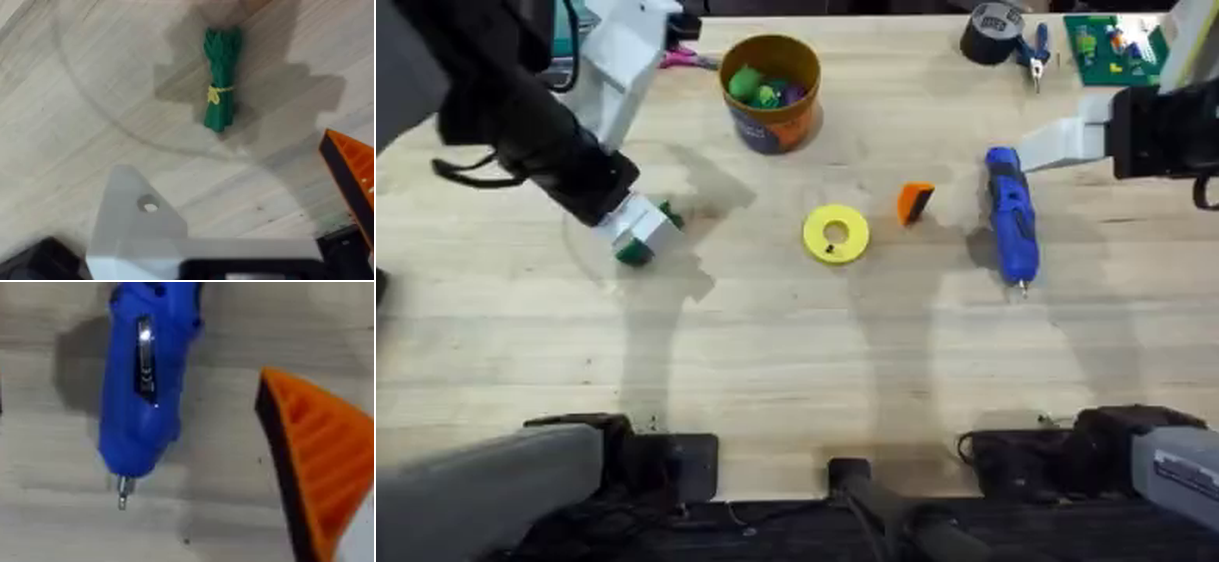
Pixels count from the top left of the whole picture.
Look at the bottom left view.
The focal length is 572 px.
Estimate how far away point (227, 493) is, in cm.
37.8
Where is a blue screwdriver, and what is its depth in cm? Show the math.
Pixel: (155, 307)
Opposite edges: (109, 308), (201, 320)
Size in the image = √((201 - 109)² + (320 - 308)²) = 93 px
Actual size ≈ 5.3 cm
Distance from the camera = focal length · actual size / size in the image = 572 · 5.3 / 93 = 32.6 cm
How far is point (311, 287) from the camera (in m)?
0.359
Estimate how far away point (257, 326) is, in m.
0.362
